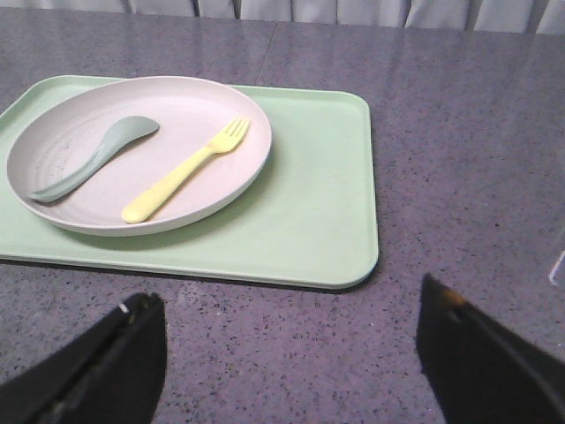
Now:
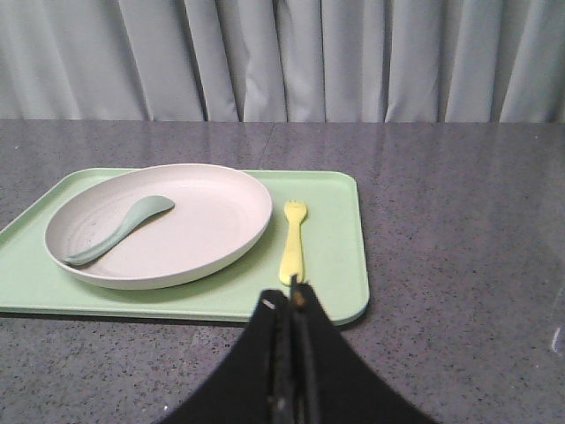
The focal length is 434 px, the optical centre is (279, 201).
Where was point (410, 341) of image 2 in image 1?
[420, 308]
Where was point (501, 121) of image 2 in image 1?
[539, 32]
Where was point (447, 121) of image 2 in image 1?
[476, 29]
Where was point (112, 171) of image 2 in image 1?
[88, 80]
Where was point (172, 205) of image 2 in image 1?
[156, 128]
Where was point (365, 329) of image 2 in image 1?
[371, 291]
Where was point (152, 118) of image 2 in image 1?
[134, 10]
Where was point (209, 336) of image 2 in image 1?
[197, 293]
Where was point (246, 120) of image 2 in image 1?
[244, 17]
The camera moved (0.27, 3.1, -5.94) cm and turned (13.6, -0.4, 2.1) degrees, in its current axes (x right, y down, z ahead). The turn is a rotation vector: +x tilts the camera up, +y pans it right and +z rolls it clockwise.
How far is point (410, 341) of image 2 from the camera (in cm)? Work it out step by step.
Match in image 1: (420, 308)
Lens distortion: small
With the camera's turn undone = (420, 308) rotated by (-13.6, 0.4, -2.1) degrees = (443, 421)
Parallax in y = 421 - 341 = 80 px
Pixels from centre = 421 - 201 = 220 px
Depth = (focal length · move down - pixels from centre · move ahead) / parallax = (434 · 3.1 - 220 · (-5.94)) / 80 = (1345.4 - (-1306.8)) / 80 = 2652.2 / 80 = 33.2 cm
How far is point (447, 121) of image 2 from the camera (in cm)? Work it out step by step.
Match in image 1: (476, 29)
Lens distortion: small
With the camera's turn undone = (476, 29) rotated by (-13.6, 0.4, -2.1) degrees = (463, 133)
Parallax in x = 463 - 447 = 16 px
Pixels from centre = 463 - 279 = 184 px
Depth = (focal length · move right - pixels from centre · move ahead) / parallax = (434 · 0.27 - 184 · (-5.94)) / 16 = (117.18 - (-1092.96)) / 16 = 1210.14 / 16 = 75.6 cm
